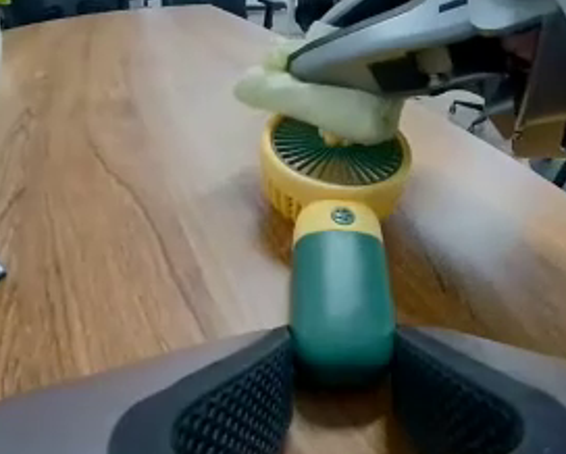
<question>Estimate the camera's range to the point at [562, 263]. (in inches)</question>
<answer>~5.9 inches</answer>
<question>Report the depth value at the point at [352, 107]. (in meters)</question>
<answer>~0.144 meters</answer>
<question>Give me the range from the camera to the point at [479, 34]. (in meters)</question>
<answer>~0.084 meters</answer>
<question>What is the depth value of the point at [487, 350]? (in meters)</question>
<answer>~0.082 meters</answer>
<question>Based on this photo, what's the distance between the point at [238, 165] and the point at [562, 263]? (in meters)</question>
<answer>~0.218 meters</answer>
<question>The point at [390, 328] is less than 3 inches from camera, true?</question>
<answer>no</answer>
